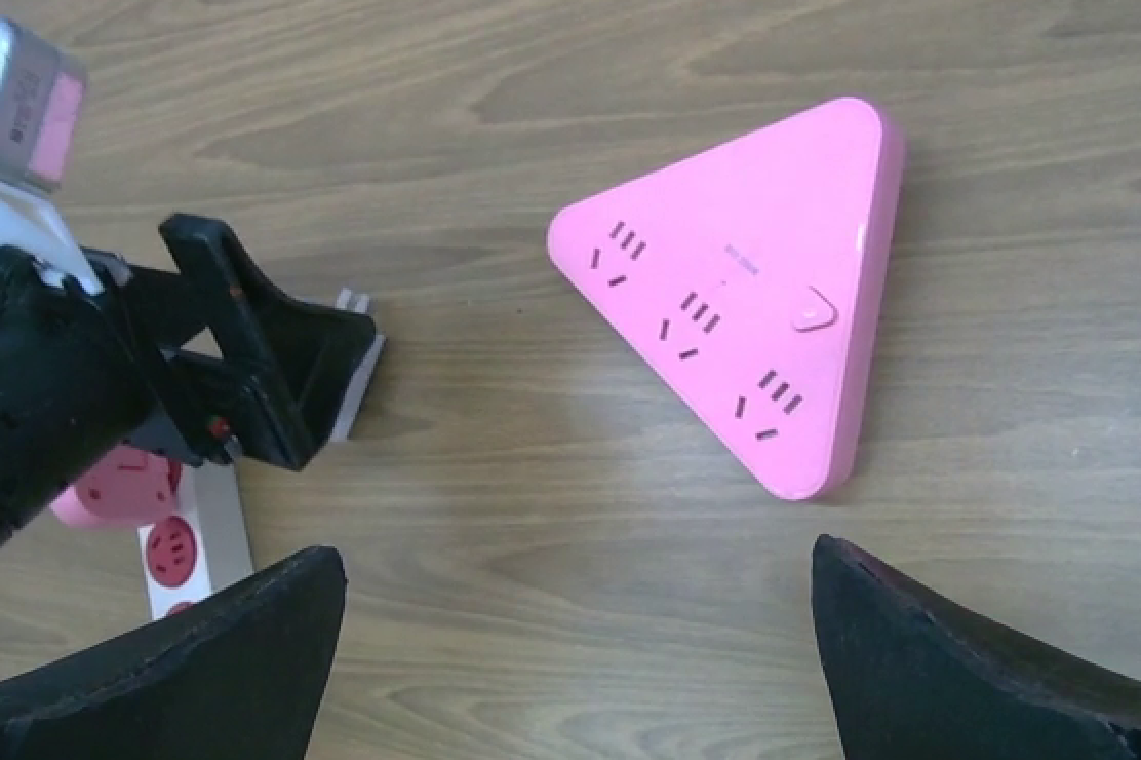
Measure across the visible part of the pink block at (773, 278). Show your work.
Real span ≈ 11.1 cm
Opposite edges: (665, 381), (903, 155)
Span in the image = sqrt((903 - 665)^2 + (381 - 155)^2) = 328 px
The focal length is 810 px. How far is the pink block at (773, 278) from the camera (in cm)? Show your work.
Distance from the camera = focal length * real span / span in the image = 810 * 11.1 / 328 = 27.4 cm
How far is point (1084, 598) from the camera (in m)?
0.268
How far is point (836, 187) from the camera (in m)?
0.263
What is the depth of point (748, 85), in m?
0.326
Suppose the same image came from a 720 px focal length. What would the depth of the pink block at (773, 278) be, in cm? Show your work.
Distance from the camera = focal length * real span / span in the image = 720 * 11.1 / 328 = 24.4 cm
